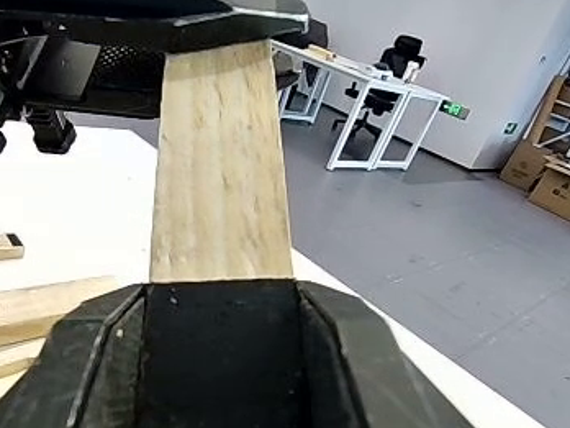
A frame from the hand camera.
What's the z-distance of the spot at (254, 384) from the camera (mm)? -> It's roughly 80 mm from the lens.
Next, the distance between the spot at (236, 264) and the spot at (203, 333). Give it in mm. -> About 18 mm apart.
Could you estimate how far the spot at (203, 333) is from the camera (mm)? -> Around 86 mm.
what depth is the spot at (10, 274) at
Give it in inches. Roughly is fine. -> 15 in.
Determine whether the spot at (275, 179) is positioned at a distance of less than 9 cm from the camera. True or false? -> false
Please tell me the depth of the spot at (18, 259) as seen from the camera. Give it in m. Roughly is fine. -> 0.39 m from the camera.
